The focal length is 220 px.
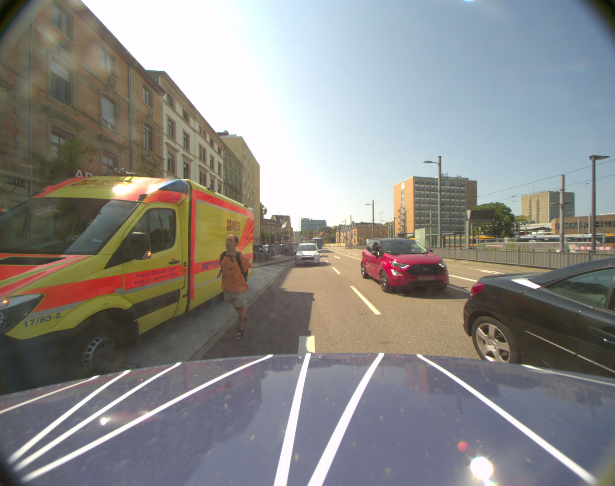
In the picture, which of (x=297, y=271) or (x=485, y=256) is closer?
(x=297, y=271)

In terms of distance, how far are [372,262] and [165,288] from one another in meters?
6.04

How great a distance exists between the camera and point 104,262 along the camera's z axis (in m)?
2.43

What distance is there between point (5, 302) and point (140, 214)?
1511mm

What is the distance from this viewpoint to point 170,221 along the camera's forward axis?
3.54m

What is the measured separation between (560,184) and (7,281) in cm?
2971

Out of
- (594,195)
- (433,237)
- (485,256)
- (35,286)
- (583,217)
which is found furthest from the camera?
(583,217)

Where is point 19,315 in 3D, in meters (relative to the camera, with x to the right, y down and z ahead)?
(-2.36, 0.57, 1.77)

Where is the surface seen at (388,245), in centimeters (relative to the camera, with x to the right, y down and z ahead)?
(270, -1, 736)

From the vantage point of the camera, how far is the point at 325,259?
21.2m

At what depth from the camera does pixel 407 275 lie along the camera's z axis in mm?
5607

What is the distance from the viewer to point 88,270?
2300 mm

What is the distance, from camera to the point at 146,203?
10.1 feet

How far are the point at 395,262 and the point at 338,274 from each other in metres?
4.88

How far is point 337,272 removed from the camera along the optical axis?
38.0 ft

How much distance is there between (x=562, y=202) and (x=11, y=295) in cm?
2962

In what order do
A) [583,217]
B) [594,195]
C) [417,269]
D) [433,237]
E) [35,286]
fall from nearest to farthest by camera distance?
[35,286] < [417,269] < [594,195] < [433,237] < [583,217]

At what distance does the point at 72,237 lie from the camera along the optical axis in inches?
141

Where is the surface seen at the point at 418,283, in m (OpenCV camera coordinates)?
(2.82, 0.98, 5.56)

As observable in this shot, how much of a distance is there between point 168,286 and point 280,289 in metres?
4.66

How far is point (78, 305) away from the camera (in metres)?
2.16

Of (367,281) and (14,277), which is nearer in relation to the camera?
(14,277)

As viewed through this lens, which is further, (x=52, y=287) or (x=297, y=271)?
(x=297, y=271)
